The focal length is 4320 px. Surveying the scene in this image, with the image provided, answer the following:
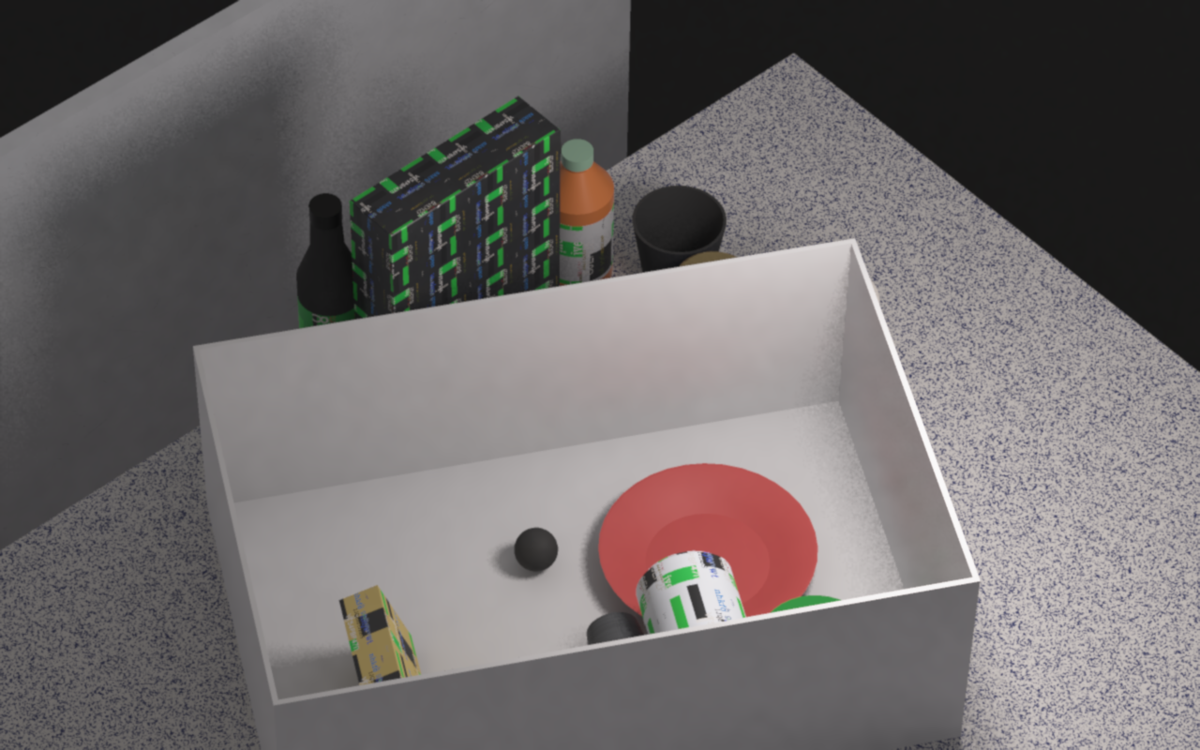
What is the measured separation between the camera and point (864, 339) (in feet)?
12.734

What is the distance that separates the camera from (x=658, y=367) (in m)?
3.940

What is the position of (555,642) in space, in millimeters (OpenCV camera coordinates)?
(-40, 238, 3845)

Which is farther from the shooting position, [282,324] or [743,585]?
[282,324]

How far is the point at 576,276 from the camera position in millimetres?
4100

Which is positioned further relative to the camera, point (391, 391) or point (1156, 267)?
point (1156, 267)

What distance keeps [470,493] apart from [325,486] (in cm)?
13.2

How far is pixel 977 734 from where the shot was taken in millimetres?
3788

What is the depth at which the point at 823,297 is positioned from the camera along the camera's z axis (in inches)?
154.28

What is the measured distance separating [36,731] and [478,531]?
1.458 feet

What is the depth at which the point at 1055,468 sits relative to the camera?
3.988 meters

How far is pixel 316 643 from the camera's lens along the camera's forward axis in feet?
12.602

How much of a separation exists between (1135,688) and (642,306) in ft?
1.818

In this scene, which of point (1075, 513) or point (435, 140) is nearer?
point (1075, 513)

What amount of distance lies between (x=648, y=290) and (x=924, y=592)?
16.56 inches

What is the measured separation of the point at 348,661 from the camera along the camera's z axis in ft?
12.561

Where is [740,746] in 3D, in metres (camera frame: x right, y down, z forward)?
(0.121, 0.320, 3.721)

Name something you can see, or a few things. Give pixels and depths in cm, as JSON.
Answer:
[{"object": "plate", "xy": [713, 524], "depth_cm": 393.1}, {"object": "box", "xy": [462, 218], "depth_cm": 388.0}]
